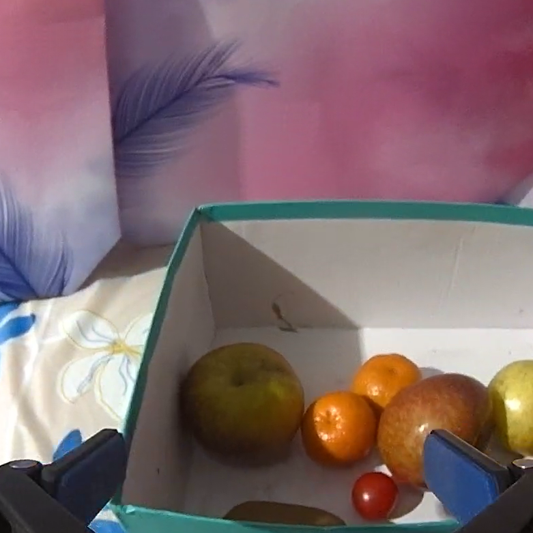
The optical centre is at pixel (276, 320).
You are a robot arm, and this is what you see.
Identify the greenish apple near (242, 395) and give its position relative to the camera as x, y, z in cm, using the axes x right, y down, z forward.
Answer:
(-1.5, 4.3, 26.5)
